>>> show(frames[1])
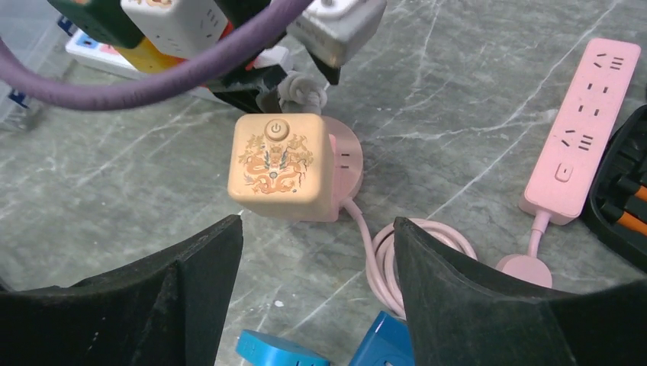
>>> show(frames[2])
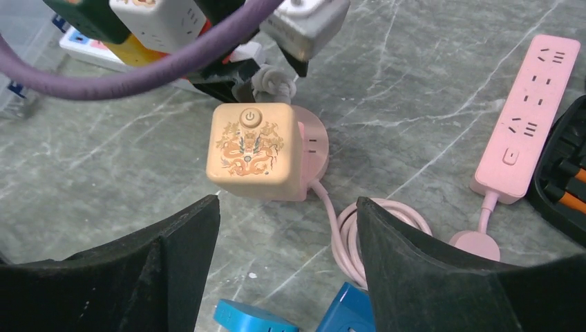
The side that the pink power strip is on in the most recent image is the right.
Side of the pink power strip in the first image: right.
